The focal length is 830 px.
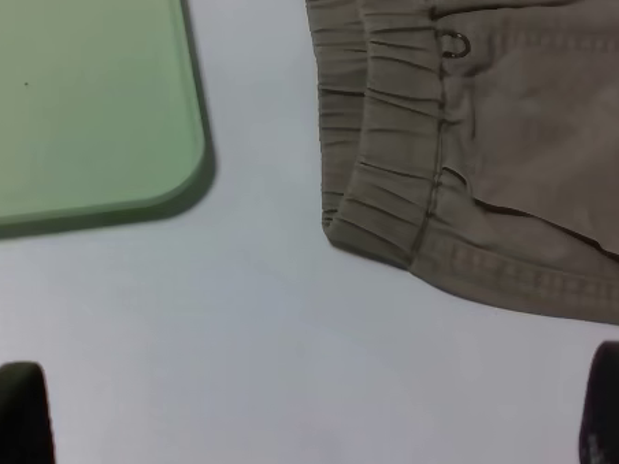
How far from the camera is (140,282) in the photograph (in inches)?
14.79

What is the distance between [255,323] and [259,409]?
39 millimetres

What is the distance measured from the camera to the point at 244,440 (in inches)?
13.56

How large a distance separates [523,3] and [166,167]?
0.734 ft

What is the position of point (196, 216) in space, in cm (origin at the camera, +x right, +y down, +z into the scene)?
(-5.4, -0.7, 39.6)

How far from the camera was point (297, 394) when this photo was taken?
0.356m

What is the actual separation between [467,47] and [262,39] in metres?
0.112

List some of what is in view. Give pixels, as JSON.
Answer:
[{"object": "small ring", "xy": [453, 44]}]

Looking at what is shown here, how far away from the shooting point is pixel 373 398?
1.176 feet

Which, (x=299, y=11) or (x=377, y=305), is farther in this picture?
(x=299, y=11)

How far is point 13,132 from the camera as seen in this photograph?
0.404 metres

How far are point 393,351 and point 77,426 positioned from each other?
137 mm

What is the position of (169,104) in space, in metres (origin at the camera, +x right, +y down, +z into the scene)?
(-0.072, -0.065, 0.421)

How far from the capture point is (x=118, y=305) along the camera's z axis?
1.210ft

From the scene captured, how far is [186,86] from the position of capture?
425mm

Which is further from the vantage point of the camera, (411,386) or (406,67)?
(406,67)

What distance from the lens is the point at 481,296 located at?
1.261 ft

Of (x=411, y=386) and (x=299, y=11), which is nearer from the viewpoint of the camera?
(x=411, y=386)
